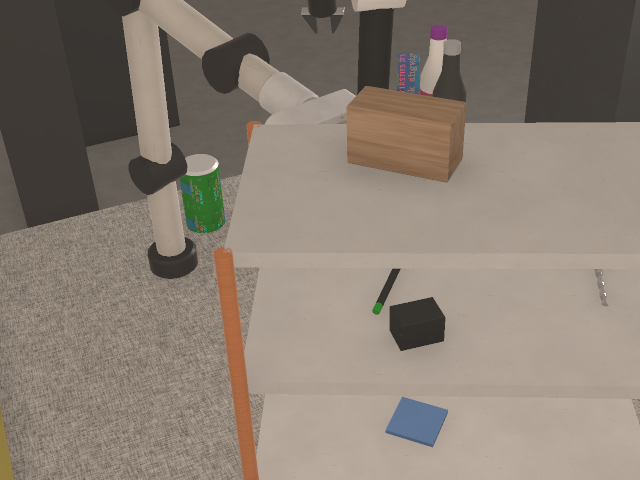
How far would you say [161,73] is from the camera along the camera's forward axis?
3.919ft

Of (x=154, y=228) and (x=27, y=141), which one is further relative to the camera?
(x=27, y=141)

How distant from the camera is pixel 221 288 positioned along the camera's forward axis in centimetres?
69.7

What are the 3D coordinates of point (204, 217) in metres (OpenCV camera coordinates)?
(-0.191, -0.037, 1.444)

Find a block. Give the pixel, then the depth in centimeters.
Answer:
(417, 323), 77.5 centimeters

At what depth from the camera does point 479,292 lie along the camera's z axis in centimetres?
85.4

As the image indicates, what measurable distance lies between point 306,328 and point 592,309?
0.271 metres

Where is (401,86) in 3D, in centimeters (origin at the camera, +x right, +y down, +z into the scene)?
(14.6, -27.5, 156.4)

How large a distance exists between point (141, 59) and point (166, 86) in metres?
2.027

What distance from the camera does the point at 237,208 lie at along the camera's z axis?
0.735m

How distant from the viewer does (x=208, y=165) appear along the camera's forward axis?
1.413 metres

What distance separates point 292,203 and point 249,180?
0.055 m

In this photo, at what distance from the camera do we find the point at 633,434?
88.3 centimetres

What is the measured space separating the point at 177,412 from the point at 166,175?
347 millimetres

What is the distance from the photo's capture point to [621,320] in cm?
81.3

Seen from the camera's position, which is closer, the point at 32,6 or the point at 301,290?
the point at 301,290

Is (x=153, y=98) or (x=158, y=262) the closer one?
(x=153, y=98)

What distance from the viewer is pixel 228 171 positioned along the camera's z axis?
9.733 ft

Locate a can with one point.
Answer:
[202,194]
